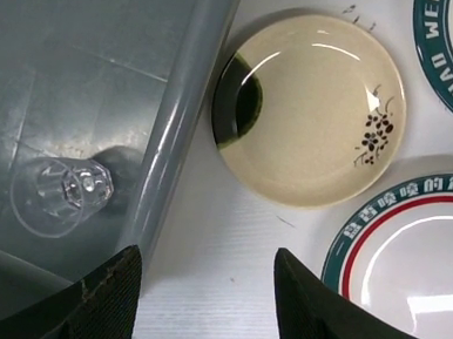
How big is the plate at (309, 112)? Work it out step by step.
Real size ~ 15.1 cm
Edge pixels: (266, 197), (352, 25)
Apparent size = sqrt((352 - 266)**2 + (197 - 25)**2) = 192 px
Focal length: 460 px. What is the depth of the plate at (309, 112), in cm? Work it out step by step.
Distance from the camera = focal length * real size / apparent size = 460 * 15.1 / 192 = 36.2 cm
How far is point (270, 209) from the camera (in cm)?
39.9
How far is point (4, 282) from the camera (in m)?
0.435
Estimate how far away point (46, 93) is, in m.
0.416
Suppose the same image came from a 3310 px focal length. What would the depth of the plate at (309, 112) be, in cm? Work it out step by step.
Distance from the camera = focal length * real size / apparent size = 3310 * 15.1 / 192 = 260.3 cm
